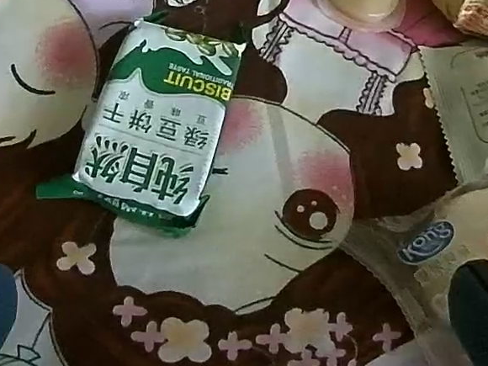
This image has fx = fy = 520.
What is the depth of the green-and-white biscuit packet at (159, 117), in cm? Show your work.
Physical span ~ 4.1 cm
Edges: (97, 97), (220, 137)
Span in the image = sqrt((220 - 97)**2 + (137 - 97)**2) = 129 px
Distance = focal length * physical span / span in the image = 520 * 4.1 / 129 = 16.5 cm
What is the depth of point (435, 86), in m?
0.208
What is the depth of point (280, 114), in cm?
19.3
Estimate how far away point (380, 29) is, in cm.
21.8
